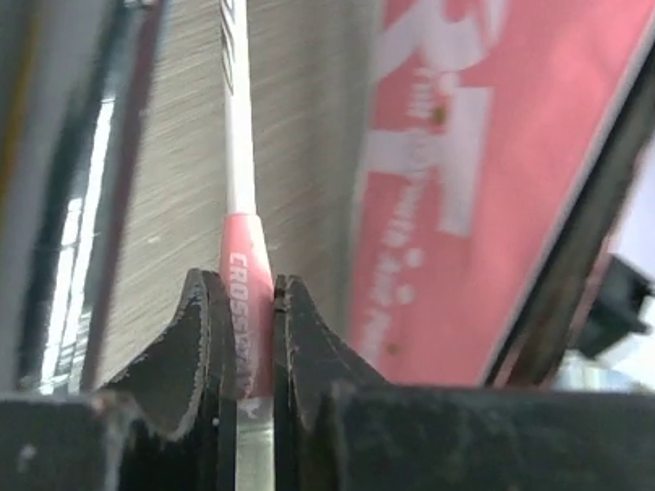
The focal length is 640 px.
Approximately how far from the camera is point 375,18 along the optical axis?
0.483m

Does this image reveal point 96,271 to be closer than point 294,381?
No

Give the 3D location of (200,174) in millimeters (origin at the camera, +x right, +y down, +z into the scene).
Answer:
(-72, -40, 352)

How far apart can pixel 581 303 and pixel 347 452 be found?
374mm

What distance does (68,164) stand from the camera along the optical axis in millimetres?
222

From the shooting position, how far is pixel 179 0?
0.328 metres

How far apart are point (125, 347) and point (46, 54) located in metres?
0.159

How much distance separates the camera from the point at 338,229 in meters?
0.464

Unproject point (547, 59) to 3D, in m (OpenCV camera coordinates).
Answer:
(0.123, -0.105, 0.365)

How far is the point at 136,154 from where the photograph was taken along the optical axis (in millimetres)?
250

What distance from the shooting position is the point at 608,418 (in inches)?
1.40

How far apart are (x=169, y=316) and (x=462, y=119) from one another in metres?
0.214

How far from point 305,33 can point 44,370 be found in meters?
0.284

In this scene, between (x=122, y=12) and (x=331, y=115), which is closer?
(x=122, y=12)

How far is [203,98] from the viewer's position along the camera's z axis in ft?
1.143

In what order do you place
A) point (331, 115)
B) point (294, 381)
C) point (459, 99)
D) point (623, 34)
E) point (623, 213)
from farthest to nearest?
point (331, 115), point (459, 99), point (623, 213), point (623, 34), point (294, 381)

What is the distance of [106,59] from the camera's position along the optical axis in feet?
0.748

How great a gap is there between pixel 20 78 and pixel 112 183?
5.2 centimetres

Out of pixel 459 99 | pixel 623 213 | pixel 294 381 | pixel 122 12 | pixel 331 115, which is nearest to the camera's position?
pixel 294 381

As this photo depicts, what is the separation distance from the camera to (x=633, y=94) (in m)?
0.346

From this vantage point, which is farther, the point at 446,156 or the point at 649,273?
the point at 649,273

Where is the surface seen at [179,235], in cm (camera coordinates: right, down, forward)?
(-8.1, -0.5, 34.3)

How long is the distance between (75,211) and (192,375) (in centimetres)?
16.2
